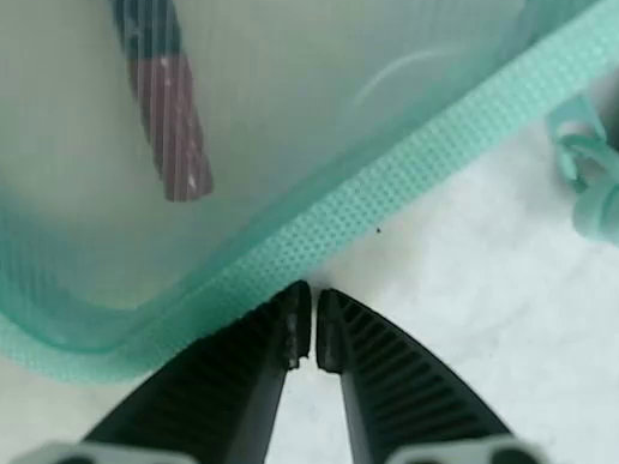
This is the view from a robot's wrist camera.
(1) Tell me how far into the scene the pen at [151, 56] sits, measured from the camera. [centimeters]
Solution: around 10.0 centimeters
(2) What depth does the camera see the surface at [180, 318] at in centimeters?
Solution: around 10.3 centimeters
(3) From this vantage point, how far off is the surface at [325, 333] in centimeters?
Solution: around 11.4 centimeters
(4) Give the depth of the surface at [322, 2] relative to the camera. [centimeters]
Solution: around 10.7 centimeters
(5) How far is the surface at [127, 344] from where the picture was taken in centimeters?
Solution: around 10.5 centimeters
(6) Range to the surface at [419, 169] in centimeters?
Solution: around 9.2 centimeters
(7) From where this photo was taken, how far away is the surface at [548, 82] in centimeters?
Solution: around 8.6 centimeters
